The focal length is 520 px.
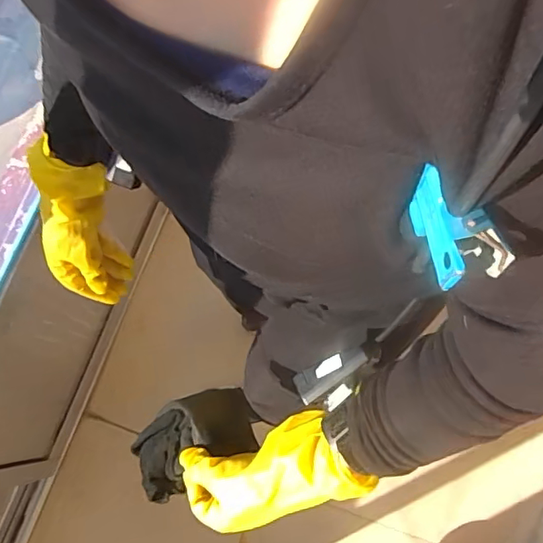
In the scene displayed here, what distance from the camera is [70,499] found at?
4.220 ft

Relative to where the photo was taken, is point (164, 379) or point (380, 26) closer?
point (380, 26)

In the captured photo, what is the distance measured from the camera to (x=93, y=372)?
4.027 feet

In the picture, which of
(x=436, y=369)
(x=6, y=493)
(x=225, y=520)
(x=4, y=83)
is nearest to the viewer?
(x=436, y=369)

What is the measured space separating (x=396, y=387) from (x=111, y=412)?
38.94 inches

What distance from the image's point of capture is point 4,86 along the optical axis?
1.83m

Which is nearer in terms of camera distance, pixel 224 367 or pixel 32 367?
pixel 32 367

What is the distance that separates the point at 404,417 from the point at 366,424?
29 mm

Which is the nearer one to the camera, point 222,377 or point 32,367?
point 32,367

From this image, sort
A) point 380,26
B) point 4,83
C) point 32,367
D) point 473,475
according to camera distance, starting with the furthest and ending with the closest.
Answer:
point 4,83 → point 473,475 → point 32,367 → point 380,26

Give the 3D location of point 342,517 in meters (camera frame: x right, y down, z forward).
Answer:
(0.165, 0.577, 1.230)

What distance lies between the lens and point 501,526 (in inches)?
47.21

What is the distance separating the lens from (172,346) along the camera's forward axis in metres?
1.29

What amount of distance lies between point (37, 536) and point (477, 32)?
1434 millimetres

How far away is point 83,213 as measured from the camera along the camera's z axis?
0.56 m

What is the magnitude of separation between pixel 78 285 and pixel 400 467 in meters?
0.44

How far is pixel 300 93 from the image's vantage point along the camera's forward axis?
0.14 metres

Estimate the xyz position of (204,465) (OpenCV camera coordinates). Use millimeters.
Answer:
(-59, 170, 461)

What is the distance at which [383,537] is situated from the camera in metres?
1.21

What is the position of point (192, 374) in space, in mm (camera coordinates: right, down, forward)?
(-191, 248, 1263)

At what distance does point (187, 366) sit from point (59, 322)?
336 mm

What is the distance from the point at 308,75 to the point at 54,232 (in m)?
0.50

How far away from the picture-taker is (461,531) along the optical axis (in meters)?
1.22
